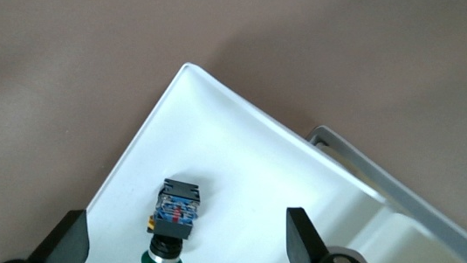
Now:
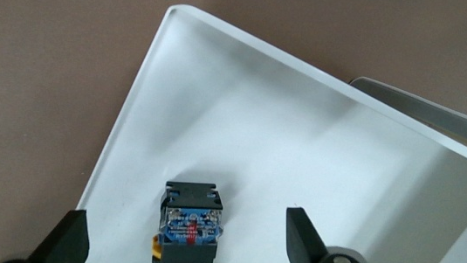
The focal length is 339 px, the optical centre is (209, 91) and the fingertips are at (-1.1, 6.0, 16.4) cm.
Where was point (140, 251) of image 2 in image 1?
[139, 222]
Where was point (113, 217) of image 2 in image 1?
[124, 197]
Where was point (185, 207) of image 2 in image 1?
[175, 196]
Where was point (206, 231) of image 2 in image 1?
[186, 215]
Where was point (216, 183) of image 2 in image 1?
[199, 185]
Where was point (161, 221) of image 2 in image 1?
[157, 203]
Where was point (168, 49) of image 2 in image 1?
[179, 91]
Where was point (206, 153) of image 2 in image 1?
[196, 163]
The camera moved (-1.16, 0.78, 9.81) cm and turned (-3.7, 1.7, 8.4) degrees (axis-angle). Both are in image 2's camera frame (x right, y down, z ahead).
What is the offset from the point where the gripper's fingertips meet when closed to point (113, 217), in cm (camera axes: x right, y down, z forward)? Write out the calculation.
In image 1: (124, 197)
Lens distortion: small
Without the rotation = (124, 197) rotated by (3.7, -1.7, -8.4) degrees = (130, 186)
Parallax in y = 186 - 217 = -31 px
Pixels from centre = 186 - 91 = 95 px
Depth = (focal length · move down - pixels from centre · move ahead) / parallax = (339 · 0.78 - 95 · 9.81) / (-31) = (264.42 - 931.95) / (-31) = -667.53 / (-31) = 21.5 cm
Right of the camera = (x - centre x) · depth / focal length = (113 - 209) · 21.5 / 339 = -6.1 cm
Down from the camera = (y - centre y) · depth / focal length = (217 - 91) · 21.5 / 339 = 8.0 cm
From the fingertips = (right, down, depth) - fingertips = (-6.1, 8.0, 21.5) - (-1.1, 6.0, 16.4) = (-5.0, 2.0, 5.1) cm
Between the fingers? no
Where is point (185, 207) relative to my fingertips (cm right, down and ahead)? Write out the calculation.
In image 1: (175, 196)
Lens distortion: small
Without the rotation = (175, 196) rotated by (3.7, -1.7, -8.4) degrees = (179, 177)
Parallax in y = 177 - 207 = -30 px
Pixels from centre = 177 - 91 = 86 px
Depth = (focal length · move down - pixels from centre · move ahead) / parallax = (339 · 0.78 - 86 · 9.81) / (-30) = (264.42 - 843.66) / (-30) = -579.24 / (-30) = 19.3 cm
Right of the camera = (x - centre x) · depth / focal length = (185 - 209) · 19.3 / 339 = -1.4 cm
Down from the camera = (y - centre y) · depth / focal length = (207 - 91) · 19.3 / 339 = 6.6 cm
From the fingertips = (right, down, depth) - fingertips = (-1.4, 6.6, 19.3) - (-1.1, 6.0, 16.4) = (-0.3, 0.6, 2.9) cm
Between the fingers? no
